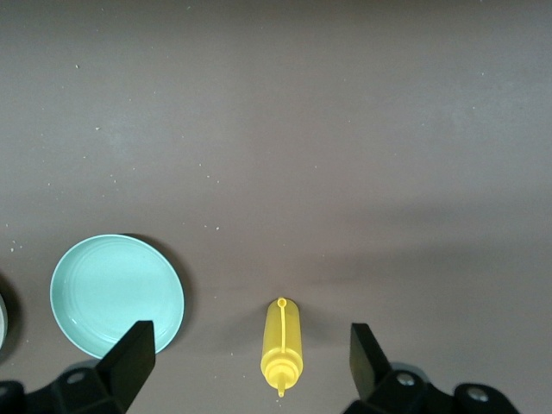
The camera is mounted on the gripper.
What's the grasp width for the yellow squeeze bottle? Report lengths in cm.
4.7 centimetres.

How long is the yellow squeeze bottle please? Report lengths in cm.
10.8 centimetres.

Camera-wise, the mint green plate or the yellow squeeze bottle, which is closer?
The yellow squeeze bottle.

